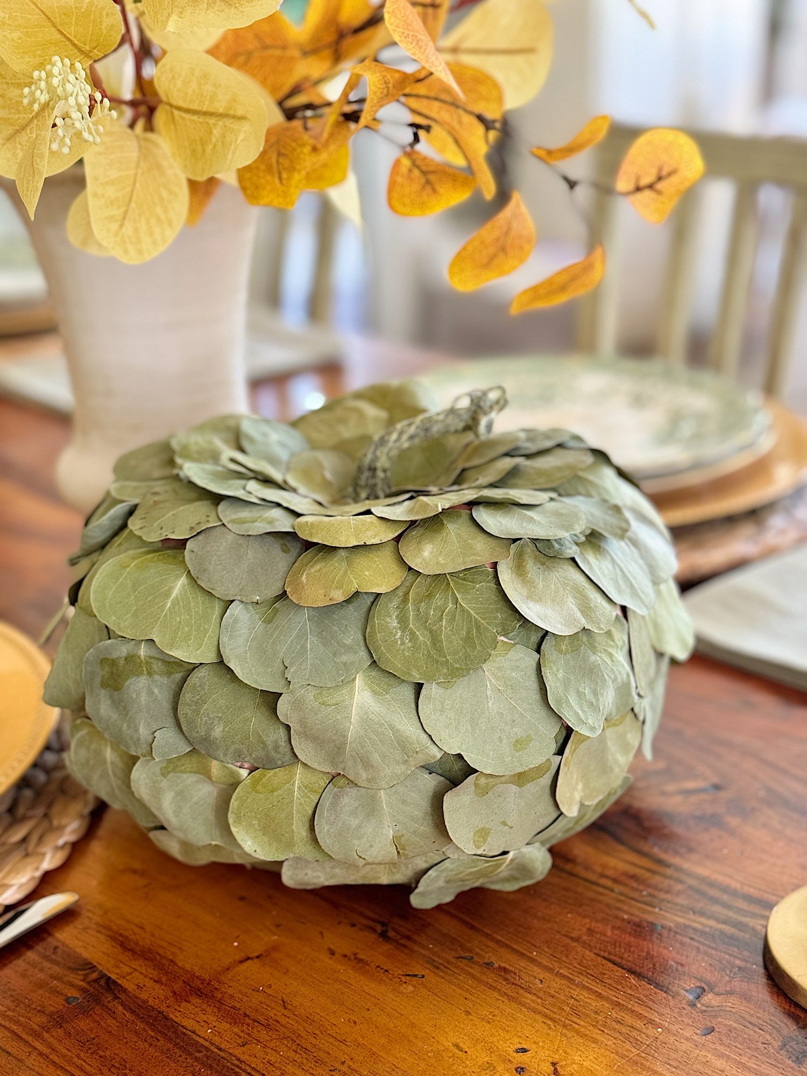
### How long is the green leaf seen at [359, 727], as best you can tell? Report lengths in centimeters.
6 cm

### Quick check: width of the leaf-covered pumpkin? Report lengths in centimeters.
24 cm

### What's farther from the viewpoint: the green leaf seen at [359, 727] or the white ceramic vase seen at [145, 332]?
The white ceramic vase

